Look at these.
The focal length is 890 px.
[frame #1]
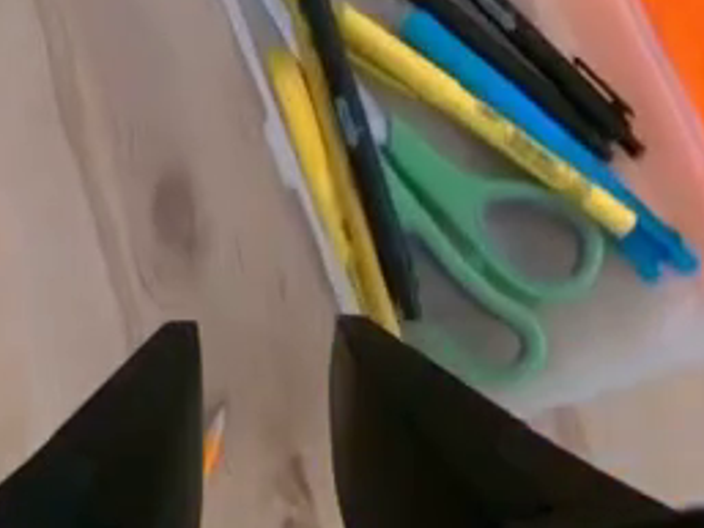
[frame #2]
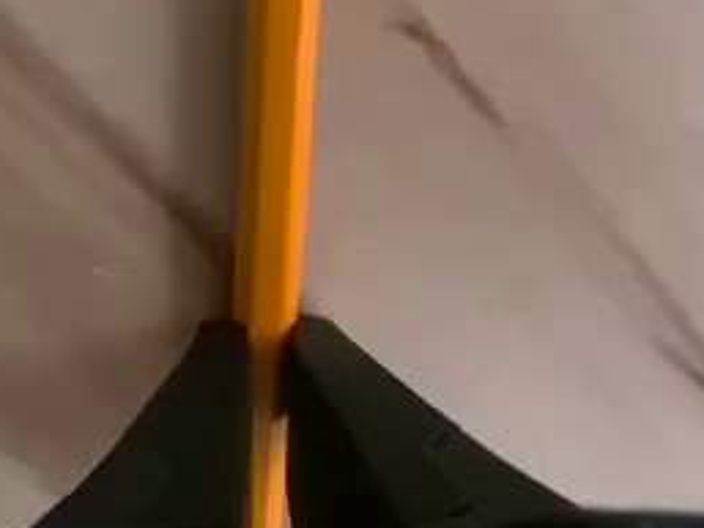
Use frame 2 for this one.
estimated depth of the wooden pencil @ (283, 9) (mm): 89
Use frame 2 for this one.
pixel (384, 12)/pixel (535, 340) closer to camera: pixel (384, 12)
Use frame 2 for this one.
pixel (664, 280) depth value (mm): 123
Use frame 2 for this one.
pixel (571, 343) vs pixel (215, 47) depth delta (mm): 29
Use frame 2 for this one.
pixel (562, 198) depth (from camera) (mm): 114
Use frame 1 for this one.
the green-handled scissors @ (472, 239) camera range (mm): 321
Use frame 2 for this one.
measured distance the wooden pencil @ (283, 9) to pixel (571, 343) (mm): 62
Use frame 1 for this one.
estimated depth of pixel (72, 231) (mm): 324
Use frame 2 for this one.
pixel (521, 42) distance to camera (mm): 104
